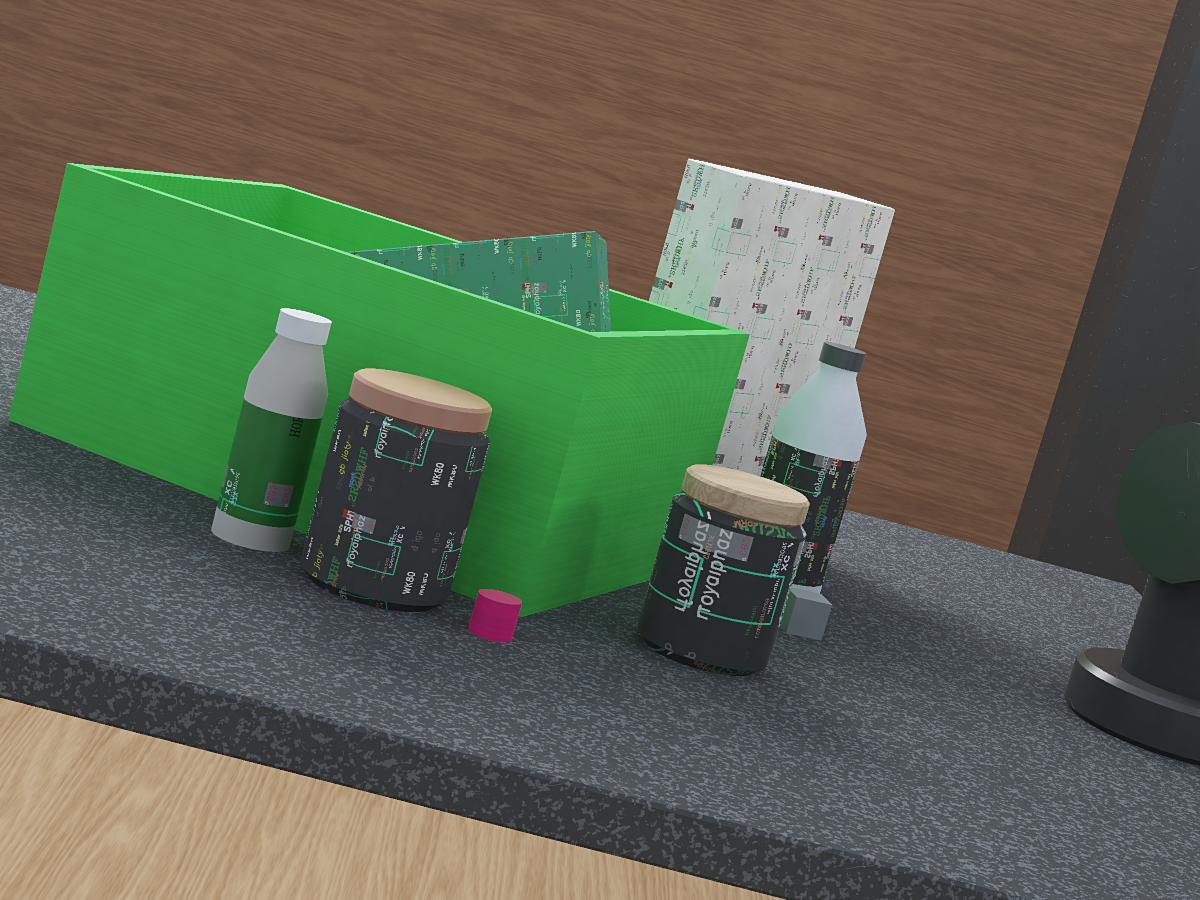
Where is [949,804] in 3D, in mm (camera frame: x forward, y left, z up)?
(1180, -182, -185)

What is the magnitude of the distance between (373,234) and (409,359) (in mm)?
309

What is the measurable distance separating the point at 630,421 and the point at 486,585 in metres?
0.14

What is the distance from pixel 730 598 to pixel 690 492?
0.07 m

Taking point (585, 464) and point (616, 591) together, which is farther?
point (616, 591)

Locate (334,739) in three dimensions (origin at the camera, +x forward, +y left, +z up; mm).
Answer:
(1046, 123, -134)

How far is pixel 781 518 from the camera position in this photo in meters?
1.30

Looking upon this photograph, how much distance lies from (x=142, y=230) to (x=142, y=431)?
0.12 m

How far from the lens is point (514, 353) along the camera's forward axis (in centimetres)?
131.1

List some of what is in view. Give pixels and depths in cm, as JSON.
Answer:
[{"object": "cube", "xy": [806, 614], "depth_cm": 145.8}, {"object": "jar", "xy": [723, 571], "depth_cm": 129.5}]

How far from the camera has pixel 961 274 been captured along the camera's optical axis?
168.61 inches

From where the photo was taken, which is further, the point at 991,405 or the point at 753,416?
the point at 991,405

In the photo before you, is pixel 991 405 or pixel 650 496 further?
pixel 991 405

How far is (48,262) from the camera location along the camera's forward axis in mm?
1436

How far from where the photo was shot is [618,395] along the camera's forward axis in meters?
1.35

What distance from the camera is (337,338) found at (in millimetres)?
1357

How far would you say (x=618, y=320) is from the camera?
1555mm

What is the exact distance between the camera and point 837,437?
1.52m
